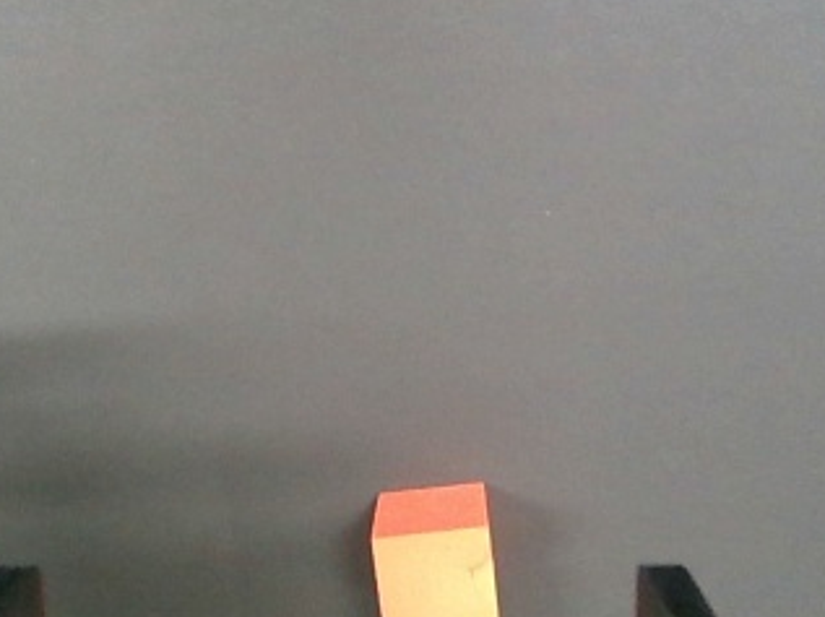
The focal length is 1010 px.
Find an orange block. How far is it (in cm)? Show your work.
Position in the image: (435, 561)
Endpoints: (375, 573), (494, 560)
Apparent size = √((494 − 375)² + (573 − 560)²) = 120 px
True size ≈ 6.2 cm
Distance = focal length × true size / apparent size = 1010 × 6.2 / 120 = 52.2 cm
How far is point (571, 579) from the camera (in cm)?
57.7
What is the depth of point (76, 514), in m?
0.588
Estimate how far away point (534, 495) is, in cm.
57.1
